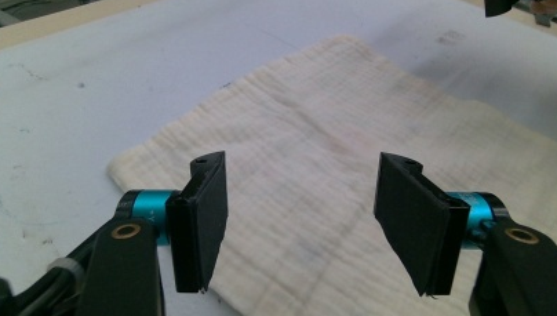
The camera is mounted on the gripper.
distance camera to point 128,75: 27.0 cm.
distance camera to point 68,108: 23.6 cm.
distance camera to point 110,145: 21.8 cm.
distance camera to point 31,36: 29.3 cm.
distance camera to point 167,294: 15.9 cm.
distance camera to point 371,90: 30.0 cm.
